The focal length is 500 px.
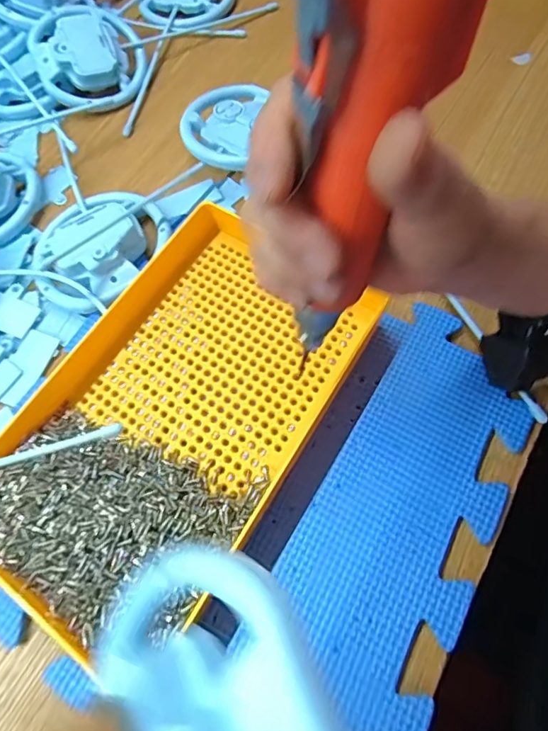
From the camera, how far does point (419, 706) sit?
0.898 feet

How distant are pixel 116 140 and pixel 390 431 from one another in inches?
13.78

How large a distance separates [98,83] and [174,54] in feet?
0.296

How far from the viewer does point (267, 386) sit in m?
0.321

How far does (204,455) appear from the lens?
12.18 inches

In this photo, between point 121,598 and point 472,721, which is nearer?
point 121,598

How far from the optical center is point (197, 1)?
0.480 meters

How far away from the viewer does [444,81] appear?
0.463 feet

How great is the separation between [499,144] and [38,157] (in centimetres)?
41.1

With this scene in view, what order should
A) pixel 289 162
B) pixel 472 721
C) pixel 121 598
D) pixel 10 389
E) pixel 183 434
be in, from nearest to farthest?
pixel 289 162
pixel 121 598
pixel 183 434
pixel 10 389
pixel 472 721

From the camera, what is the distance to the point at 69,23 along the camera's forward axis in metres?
0.419

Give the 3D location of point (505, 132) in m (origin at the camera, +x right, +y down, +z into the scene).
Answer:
(0.202, -0.205, 0.410)

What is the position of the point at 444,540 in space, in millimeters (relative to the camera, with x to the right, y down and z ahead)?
(95, 92, 300)

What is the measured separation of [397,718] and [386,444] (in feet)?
0.418

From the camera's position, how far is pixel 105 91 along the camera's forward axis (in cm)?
44.5

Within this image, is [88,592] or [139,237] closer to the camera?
[88,592]

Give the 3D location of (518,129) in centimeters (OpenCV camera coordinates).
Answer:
(21.5, -20.8, 41.0)

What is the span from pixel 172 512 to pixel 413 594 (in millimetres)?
135

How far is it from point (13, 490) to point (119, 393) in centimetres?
7.6

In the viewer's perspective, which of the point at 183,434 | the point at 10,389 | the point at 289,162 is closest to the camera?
the point at 289,162

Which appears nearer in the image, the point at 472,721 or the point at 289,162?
the point at 289,162

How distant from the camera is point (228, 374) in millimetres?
325

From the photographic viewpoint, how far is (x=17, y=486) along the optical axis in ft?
0.976
